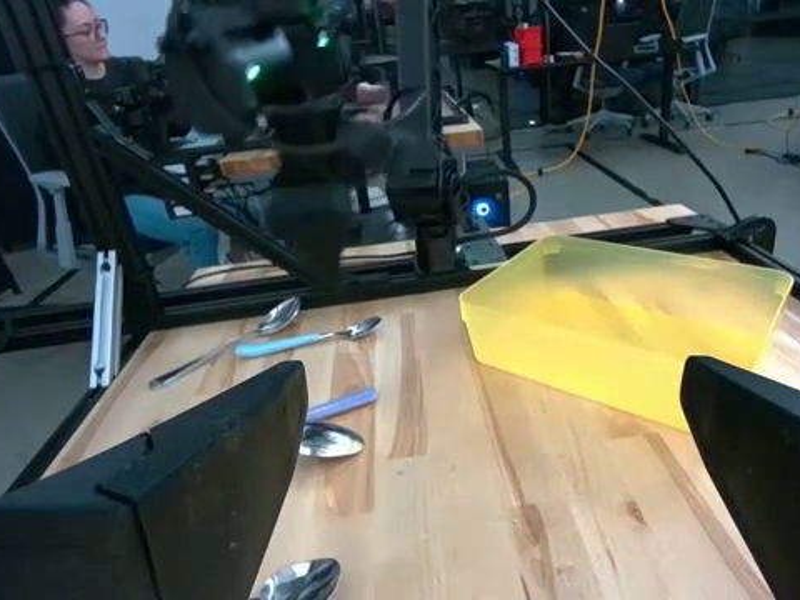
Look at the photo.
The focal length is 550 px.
**Question:** So if the yellow tub at (589, 317) were to go to where the spoon at (282, 315) is, what's that move in the camera's left/right, up/down and forward/back?
**Answer:** 340 mm to the left; 1 mm up; 39 mm forward

**Question:** Is the 130 mm opening of the gripper wide enough for the yellow tub at (589, 317)? Return a boolean.
**Answer:** False

